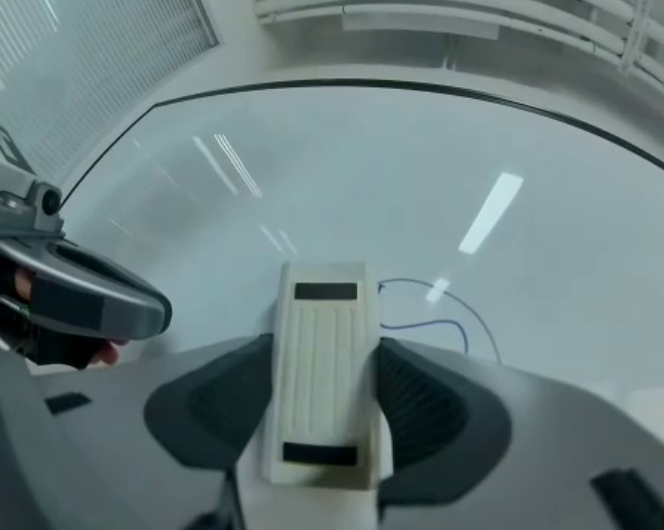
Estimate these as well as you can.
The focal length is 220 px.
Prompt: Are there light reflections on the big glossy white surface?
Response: Yes, several bright streaks.

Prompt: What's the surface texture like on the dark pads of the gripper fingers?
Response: The dark finger pads have a fine ribbed texture on their inner parts.

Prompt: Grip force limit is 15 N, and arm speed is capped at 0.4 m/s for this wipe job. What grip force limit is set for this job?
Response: The grip force limit is set to 15 N.

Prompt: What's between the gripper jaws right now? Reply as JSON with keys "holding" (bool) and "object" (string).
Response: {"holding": true, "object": "off-white rectangular block with two black strips"}

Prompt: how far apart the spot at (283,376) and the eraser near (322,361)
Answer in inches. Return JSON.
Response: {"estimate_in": 0.8}

